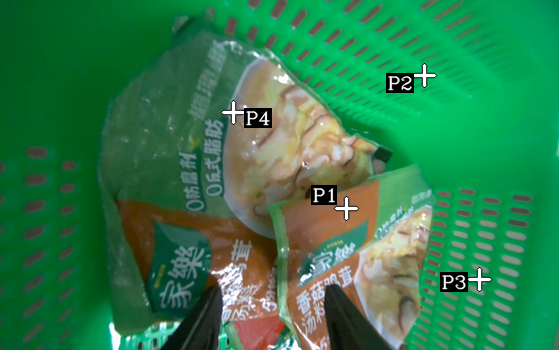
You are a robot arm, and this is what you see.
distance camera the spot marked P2 3.5 in
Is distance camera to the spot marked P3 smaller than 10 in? yep
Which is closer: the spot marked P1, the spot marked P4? the spot marked P4
